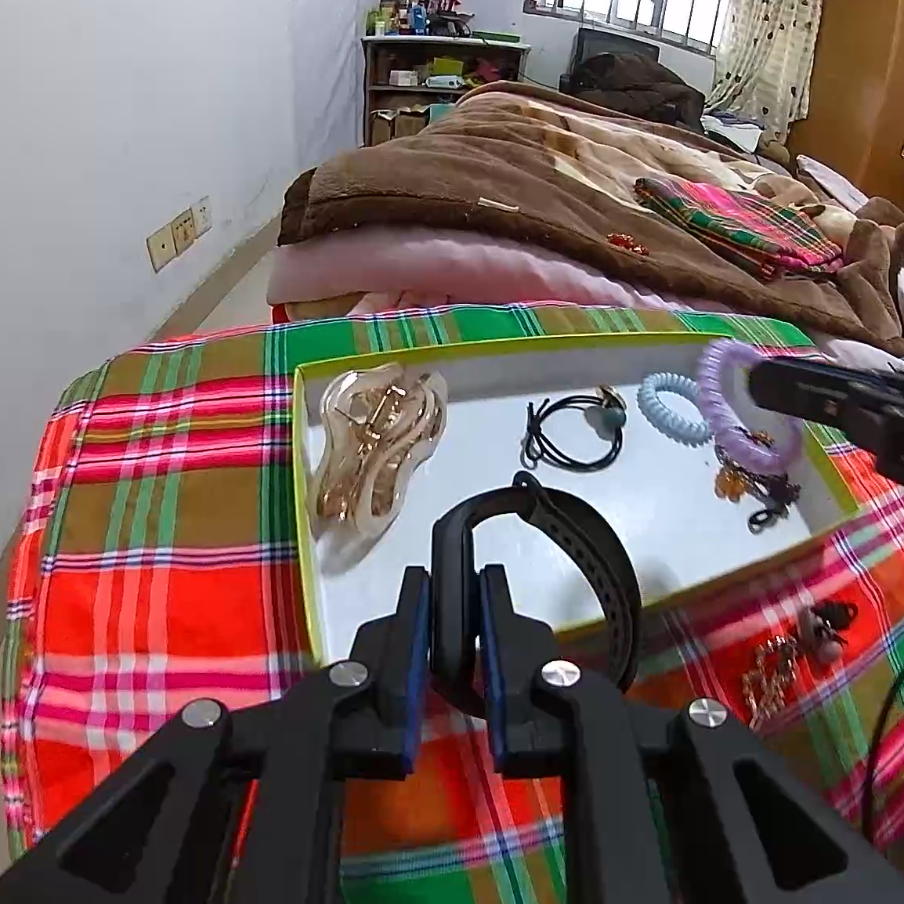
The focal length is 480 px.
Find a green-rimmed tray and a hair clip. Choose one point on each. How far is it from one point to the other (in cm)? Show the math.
Green-rimmed tray: at (693, 533), depth ≈ 21.6 cm
Hair clip: at (373, 446), depth ≈ 18.9 cm
Difference in the image plane ≈ 15.7 cm
Depth difference = 21.6 − 18.9 = 2.7 cm
Straight-line distance = √(difference in the image plane² + depth difference²) = √(15.7² + 2.7²) = 15.9 cm
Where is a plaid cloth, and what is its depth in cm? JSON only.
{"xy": [161, 482], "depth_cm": 21.1}
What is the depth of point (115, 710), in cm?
13.7
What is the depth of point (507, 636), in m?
0.088
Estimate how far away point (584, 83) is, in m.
1.681
